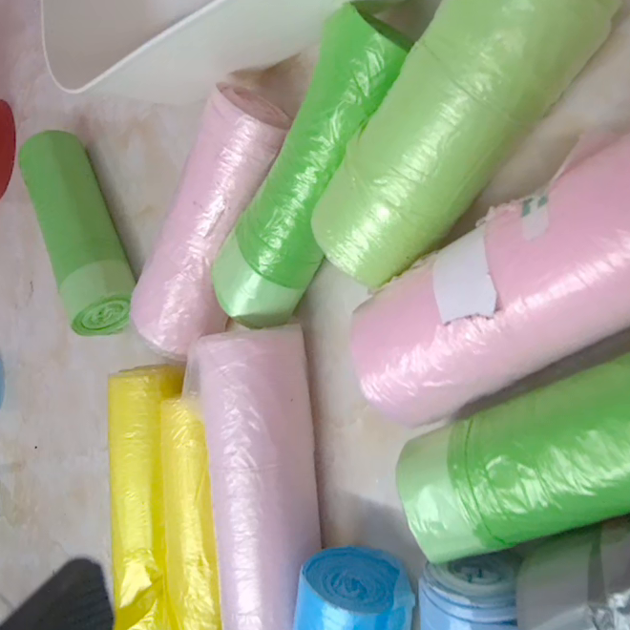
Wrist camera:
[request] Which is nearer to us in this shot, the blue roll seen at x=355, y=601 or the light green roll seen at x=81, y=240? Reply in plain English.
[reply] When the blue roll seen at x=355, y=601 and the light green roll seen at x=81, y=240 are compared by distance to the camera, the closer is the blue roll.
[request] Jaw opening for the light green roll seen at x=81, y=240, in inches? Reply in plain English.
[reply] Edge to edge, the light green roll seen at x=81, y=240 spans 1.8 in.
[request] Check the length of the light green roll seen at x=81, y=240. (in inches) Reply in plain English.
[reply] Physically, the light green roll seen at x=81, y=240 is about 5.7 in in length.
